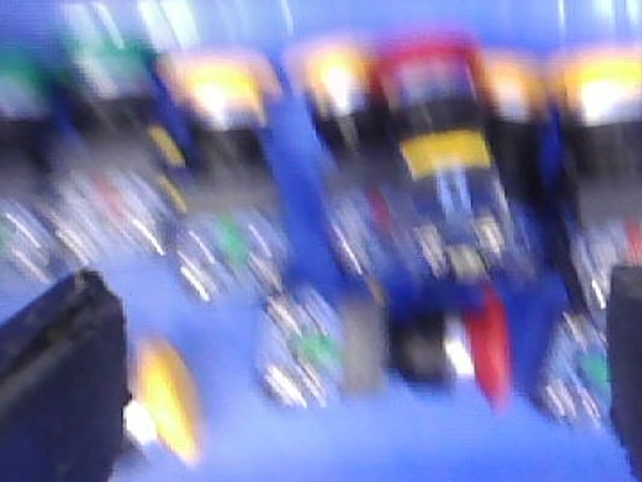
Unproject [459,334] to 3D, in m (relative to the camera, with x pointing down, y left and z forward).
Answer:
(0.029, -0.043, 0.274)

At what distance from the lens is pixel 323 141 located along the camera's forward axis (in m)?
0.278

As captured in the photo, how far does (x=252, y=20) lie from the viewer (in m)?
0.295

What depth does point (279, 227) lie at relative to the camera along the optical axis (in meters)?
0.277

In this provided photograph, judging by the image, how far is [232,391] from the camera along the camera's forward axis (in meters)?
0.294

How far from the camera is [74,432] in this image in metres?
0.103

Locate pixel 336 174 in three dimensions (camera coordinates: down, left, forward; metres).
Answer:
(-0.021, -0.005, 0.274)

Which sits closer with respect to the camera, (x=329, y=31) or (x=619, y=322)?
(x=619, y=322)

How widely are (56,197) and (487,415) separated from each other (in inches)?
6.08

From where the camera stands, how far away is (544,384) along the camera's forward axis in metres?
0.276

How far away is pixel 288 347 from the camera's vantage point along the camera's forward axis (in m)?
0.277

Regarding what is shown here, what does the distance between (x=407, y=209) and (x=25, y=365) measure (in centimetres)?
18.6

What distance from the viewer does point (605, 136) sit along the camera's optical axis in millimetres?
258

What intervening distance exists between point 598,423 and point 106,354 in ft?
0.655

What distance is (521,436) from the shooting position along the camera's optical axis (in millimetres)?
298

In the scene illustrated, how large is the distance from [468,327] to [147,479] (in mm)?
112

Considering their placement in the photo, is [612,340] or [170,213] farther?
[170,213]

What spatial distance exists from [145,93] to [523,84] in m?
0.119

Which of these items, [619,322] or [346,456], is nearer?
[619,322]

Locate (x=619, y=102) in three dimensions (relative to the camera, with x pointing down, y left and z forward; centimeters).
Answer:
(-4.1, -9.0, 25.8)
